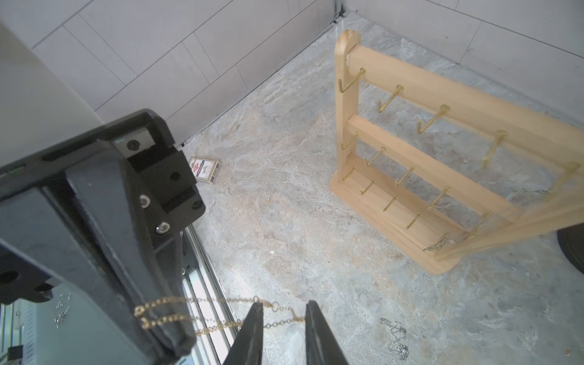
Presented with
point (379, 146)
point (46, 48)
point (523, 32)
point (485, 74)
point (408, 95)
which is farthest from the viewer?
point (485, 74)

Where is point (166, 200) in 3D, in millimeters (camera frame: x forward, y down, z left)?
(133, 4, 75)

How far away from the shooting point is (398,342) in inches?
12.99

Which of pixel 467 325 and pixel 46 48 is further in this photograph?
pixel 46 48

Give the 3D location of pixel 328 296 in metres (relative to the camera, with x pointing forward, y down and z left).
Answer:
(0.380, 0.178, -0.086)

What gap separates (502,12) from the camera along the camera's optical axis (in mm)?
387

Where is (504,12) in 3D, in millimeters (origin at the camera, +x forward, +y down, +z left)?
(386, -317, -417)

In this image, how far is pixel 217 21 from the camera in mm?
538

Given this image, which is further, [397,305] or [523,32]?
[523,32]

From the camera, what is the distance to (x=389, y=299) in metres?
0.354

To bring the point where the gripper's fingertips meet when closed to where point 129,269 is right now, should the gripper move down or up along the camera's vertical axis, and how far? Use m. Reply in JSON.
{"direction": "up", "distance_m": 0.026}

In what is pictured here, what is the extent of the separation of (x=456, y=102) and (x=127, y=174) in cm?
22.1

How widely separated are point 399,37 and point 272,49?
36.8cm

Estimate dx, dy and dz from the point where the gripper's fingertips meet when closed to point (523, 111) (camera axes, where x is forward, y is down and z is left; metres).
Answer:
(0.043, -0.102, -0.162)

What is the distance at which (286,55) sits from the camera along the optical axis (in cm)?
70.1

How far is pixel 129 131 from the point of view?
108mm

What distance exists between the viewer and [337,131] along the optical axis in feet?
1.004

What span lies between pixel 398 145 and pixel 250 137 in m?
0.405

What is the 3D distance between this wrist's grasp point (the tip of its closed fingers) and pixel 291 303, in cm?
33.1

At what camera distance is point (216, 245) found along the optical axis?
1.575ft

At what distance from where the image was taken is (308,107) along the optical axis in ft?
1.816

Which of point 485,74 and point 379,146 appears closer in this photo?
point 379,146

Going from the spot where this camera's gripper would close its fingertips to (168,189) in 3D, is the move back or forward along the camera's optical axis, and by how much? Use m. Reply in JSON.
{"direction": "forward", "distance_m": 0.035}

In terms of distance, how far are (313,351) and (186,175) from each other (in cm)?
11.6

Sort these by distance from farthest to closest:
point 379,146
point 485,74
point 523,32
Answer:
point 485,74 > point 523,32 > point 379,146

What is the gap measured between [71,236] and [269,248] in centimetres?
38.5
